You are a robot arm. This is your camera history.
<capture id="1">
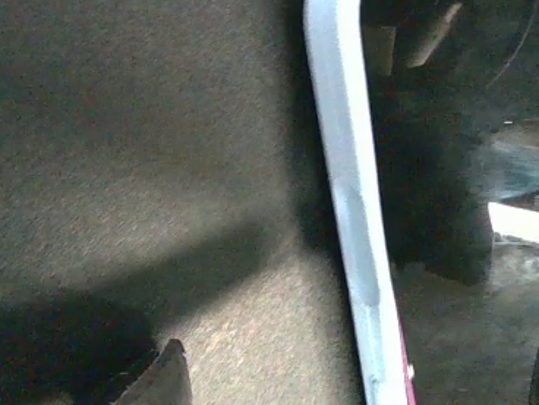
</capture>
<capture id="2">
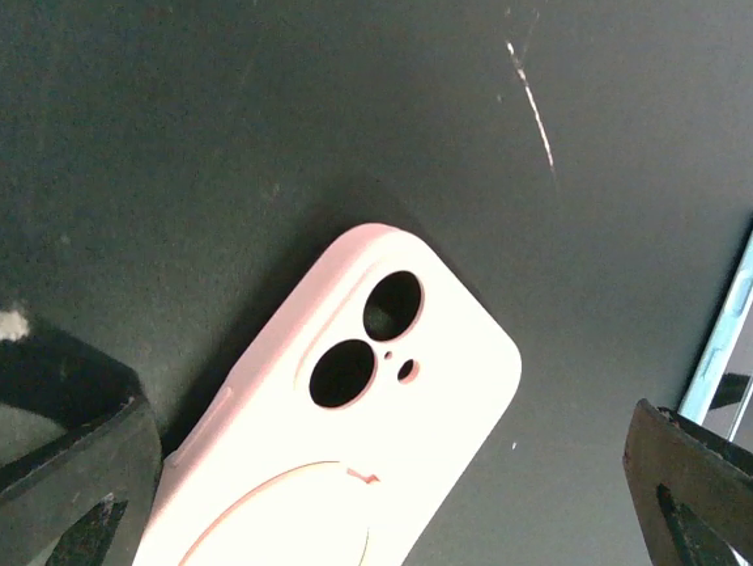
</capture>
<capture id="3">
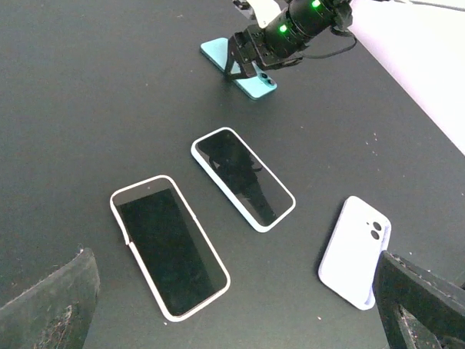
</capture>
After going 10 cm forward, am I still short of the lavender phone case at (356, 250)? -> Yes
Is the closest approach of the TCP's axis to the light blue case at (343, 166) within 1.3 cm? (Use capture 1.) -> No
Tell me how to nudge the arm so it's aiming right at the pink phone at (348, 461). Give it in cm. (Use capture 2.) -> 1.0 left / 1.9 down
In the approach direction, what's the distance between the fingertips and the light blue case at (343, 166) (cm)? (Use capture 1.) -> 2.4
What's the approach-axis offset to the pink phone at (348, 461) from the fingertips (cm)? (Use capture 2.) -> 1.0
